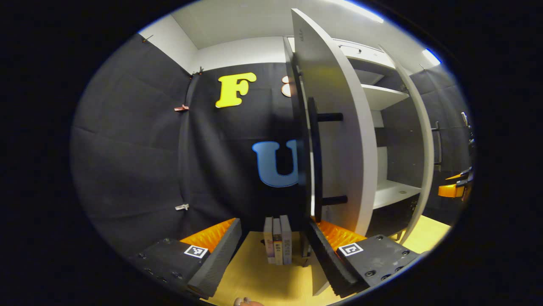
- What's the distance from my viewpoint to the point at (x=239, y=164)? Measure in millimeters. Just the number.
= 836
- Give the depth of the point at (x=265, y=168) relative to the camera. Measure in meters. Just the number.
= 0.862
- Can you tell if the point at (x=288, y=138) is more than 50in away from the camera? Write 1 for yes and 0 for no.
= 0
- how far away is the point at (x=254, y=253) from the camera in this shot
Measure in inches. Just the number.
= 20.7
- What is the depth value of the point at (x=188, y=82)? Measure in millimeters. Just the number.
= 727
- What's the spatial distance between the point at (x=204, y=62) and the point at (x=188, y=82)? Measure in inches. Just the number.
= 18.3
